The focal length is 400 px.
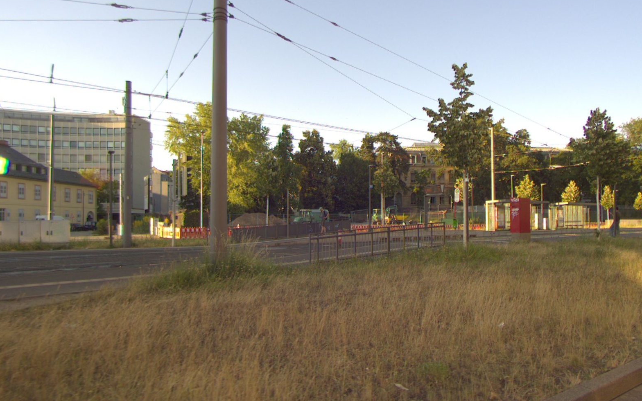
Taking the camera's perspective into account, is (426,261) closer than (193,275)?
No

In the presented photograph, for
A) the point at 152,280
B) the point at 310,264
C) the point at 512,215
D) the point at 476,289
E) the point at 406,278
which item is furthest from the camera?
the point at 512,215

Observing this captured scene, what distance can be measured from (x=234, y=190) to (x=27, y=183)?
37.3m

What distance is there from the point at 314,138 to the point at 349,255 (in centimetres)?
6719

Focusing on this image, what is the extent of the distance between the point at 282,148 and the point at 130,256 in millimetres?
60794

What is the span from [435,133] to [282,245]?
8594 mm

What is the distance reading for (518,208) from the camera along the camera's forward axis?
1809cm

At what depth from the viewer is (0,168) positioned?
64471mm

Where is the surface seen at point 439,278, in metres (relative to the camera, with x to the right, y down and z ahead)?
(2.71, 1.71, 9.18)

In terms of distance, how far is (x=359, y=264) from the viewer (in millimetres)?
10481

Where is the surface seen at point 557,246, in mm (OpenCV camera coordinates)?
(8504, 1588, 14471)

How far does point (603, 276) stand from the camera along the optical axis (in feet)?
32.0

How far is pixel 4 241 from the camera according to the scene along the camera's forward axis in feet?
61.9

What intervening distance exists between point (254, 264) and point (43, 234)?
15928 millimetres

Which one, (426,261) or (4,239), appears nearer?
(426,261)

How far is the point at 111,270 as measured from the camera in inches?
401

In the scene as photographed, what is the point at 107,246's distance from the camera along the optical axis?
17.9 meters

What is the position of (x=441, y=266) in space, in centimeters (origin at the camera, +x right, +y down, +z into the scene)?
(316, 165, 1047)

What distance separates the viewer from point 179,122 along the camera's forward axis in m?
70.4

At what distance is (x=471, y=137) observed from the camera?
1304 centimetres

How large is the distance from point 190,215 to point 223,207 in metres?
34.9

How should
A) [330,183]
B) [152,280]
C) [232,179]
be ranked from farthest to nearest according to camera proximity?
1. [330,183]
2. [232,179]
3. [152,280]

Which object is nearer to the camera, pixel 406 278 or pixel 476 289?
pixel 476 289
